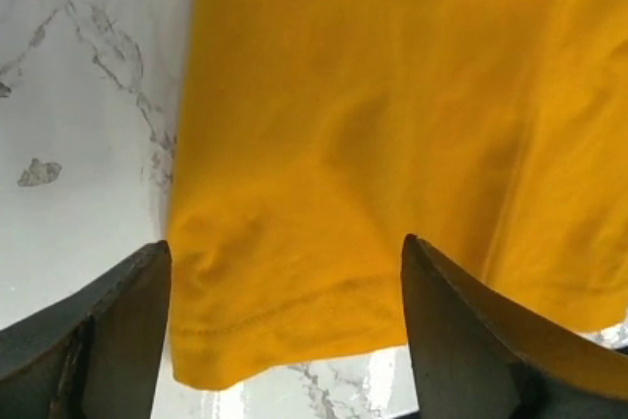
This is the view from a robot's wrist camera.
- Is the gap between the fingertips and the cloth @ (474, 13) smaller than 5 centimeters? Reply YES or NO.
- NO
